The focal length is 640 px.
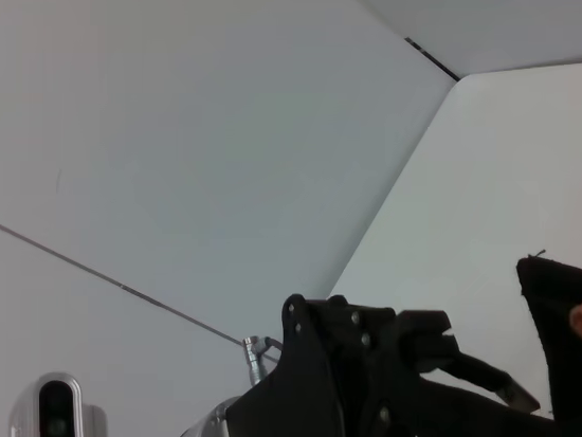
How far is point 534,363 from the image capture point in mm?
449

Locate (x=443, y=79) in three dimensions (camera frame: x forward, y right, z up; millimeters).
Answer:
(754, 180, 163)

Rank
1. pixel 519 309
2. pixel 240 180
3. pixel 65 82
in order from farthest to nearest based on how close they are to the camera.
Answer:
pixel 240 180 > pixel 65 82 > pixel 519 309

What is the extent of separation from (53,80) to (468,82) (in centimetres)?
44.4

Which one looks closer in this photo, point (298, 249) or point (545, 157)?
point (545, 157)

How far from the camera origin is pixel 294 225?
2.400 feet

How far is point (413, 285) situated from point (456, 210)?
0.08m

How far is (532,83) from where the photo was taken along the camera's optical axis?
24.52 inches

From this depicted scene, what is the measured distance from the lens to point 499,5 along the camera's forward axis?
0.56 meters

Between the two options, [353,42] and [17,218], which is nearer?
[17,218]

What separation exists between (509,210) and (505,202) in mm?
13

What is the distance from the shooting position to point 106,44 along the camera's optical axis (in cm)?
63.2

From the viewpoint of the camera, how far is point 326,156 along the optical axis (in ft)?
2.38

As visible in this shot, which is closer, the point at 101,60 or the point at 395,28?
the point at 101,60

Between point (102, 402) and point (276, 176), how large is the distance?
1.000 ft

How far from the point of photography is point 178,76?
2.163 ft

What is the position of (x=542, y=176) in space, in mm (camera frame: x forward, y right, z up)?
(542, 212, 36)

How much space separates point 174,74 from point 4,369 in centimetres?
34.3

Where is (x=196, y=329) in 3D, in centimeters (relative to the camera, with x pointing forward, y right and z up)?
(71.7, -10.5, -12.4)

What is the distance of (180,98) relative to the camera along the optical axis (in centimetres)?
66.4

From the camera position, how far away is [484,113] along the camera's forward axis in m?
0.67

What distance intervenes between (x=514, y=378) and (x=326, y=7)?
1.426 ft

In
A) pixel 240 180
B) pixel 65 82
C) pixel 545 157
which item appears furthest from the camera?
pixel 240 180
